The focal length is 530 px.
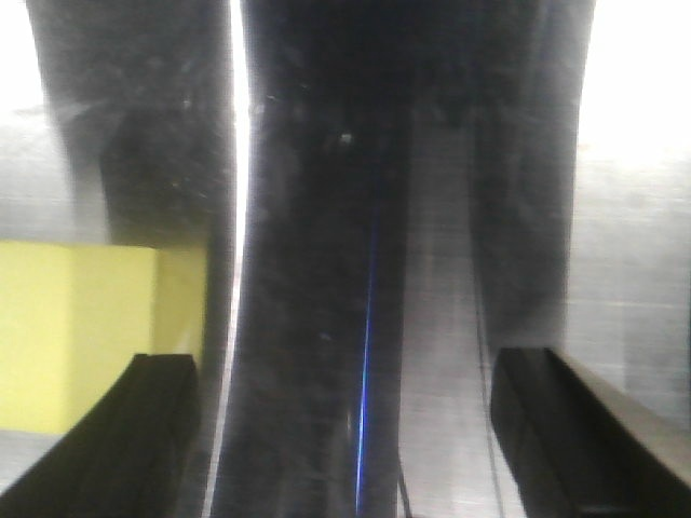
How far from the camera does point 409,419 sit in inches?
7.66

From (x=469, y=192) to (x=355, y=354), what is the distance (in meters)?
0.073

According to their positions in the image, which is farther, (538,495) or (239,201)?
(239,201)

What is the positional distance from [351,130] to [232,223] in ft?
0.189

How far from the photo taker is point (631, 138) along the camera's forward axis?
186 mm

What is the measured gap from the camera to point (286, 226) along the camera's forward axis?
0.202 metres

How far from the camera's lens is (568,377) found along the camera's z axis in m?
0.097

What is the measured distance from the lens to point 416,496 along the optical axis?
7.65 inches

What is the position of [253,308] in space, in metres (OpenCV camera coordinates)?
(-0.035, 0.026, 0.203)

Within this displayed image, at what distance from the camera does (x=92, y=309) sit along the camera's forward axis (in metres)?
0.177

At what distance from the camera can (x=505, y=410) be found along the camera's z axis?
4.05 inches

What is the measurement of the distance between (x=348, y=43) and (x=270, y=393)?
0.449 ft

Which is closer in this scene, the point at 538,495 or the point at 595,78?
the point at 538,495

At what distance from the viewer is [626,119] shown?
0.186 m

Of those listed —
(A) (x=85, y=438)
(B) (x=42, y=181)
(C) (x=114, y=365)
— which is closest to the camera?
(A) (x=85, y=438)

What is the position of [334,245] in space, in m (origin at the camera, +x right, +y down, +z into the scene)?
(-0.005, 0.002, 0.202)

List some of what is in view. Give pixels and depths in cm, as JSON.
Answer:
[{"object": "block", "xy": [76, 336], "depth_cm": 17.0}]

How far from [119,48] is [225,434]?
158 millimetres
